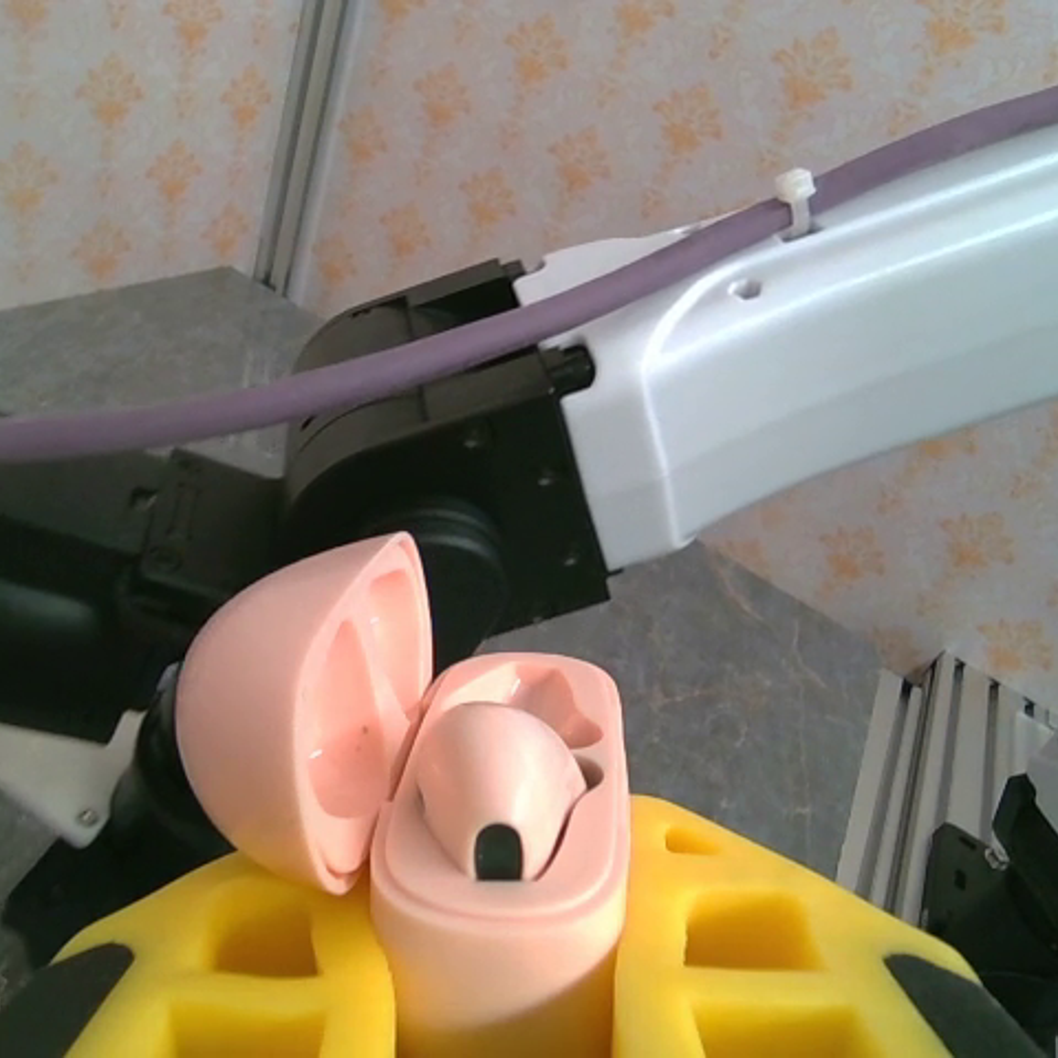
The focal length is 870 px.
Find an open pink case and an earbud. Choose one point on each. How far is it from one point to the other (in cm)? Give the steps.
Open pink case: pixel (503, 913), depth ≈ 5.9 cm
Earbud: pixel (486, 776), depth ≈ 6.6 cm
Difference across the image ≈ 0.8 cm
Depth difference = 6.6 - 5.9 = 0.7 cm
Total distance = √(difference across the image² + depth difference²) = √(0.8² + 0.7²) = 1.1 cm
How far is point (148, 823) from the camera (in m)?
0.24
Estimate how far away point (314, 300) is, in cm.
90.8
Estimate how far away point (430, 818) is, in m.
0.07
